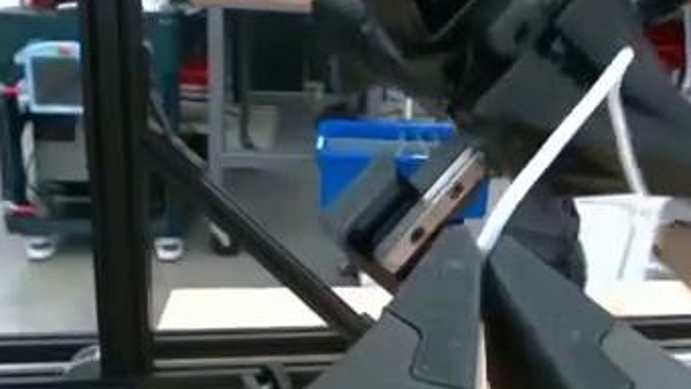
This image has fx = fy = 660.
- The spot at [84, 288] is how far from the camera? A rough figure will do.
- The spot at [84, 288] sits about 7 feet away.
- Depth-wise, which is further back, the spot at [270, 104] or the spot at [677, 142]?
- The farther one is the spot at [270, 104].
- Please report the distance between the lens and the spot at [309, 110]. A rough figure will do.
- Approximately 11 feet.
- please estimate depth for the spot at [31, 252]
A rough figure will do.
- Estimated at 8 feet.
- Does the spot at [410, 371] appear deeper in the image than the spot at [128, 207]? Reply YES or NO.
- NO.
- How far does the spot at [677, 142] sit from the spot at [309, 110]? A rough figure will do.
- It comes to 10 feet.
